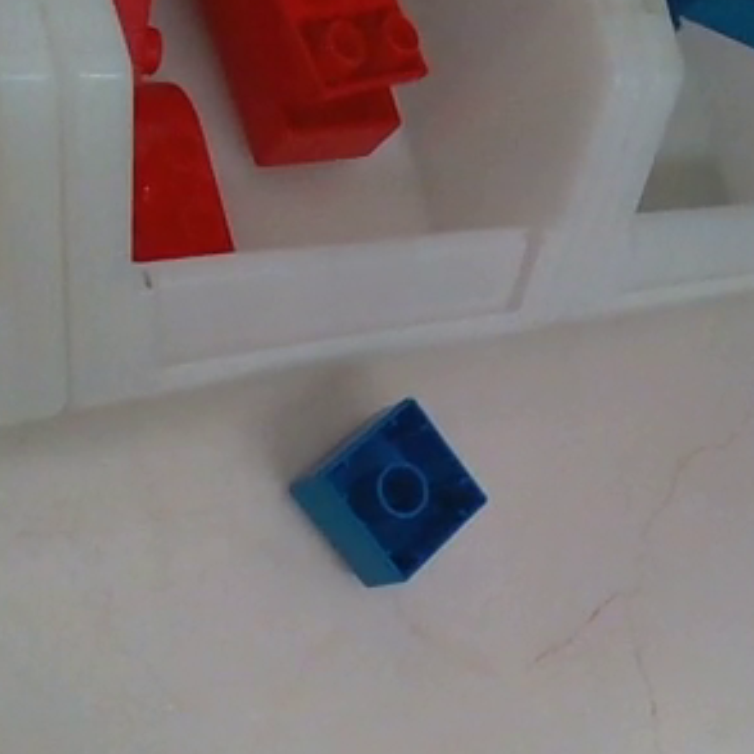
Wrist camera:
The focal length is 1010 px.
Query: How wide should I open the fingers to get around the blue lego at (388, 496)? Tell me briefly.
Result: 0.036 meters, roughly.
